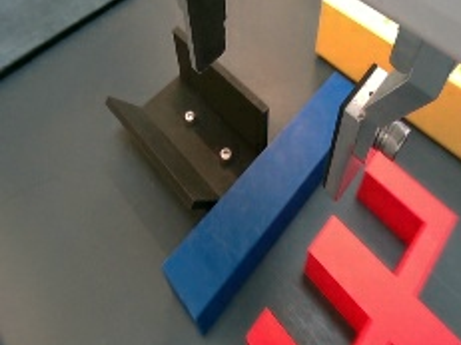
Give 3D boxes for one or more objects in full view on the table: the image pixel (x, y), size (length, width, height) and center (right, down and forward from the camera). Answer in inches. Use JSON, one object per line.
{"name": "blue rectangular block", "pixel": [206, 270], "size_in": [7.8, 1.6, 1.5], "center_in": [1.5, 0.5, 9.9]}

